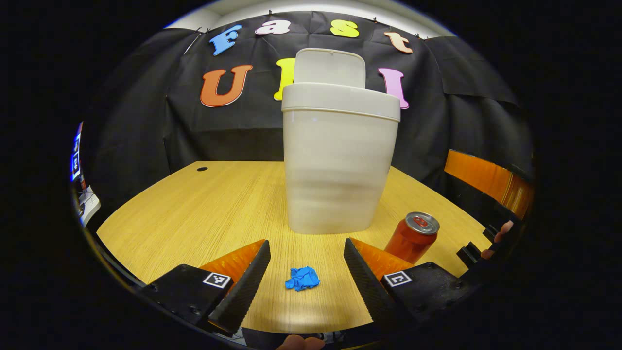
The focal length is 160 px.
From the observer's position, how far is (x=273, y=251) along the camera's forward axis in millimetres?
229

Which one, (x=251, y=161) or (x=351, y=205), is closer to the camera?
(x=351, y=205)

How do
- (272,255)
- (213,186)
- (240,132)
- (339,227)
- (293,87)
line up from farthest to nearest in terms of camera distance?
(240,132) → (213,186) → (339,227) → (272,255) → (293,87)

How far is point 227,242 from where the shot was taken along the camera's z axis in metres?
0.232

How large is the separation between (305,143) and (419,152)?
78.1 centimetres

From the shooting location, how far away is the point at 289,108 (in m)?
0.192

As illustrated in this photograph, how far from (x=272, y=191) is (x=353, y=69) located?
17.98 inches

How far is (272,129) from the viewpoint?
677mm

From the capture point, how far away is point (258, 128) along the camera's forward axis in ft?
2.227

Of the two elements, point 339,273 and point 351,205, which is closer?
point 339,273

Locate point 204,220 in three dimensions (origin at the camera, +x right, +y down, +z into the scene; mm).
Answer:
(-232, 106, 274)

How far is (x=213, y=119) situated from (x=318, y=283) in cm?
86.9

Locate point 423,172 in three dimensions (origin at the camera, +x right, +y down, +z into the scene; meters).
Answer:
(0.648, -0.040, 0.713)

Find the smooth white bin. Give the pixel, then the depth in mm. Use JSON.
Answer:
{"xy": [336, 160], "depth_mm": 218}

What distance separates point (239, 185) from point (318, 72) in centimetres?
44.1

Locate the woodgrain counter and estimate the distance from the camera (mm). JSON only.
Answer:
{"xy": [214, 204], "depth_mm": 343}

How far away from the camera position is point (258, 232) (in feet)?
0.888

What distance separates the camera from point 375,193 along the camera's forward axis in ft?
0.805

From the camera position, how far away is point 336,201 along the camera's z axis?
248 mm
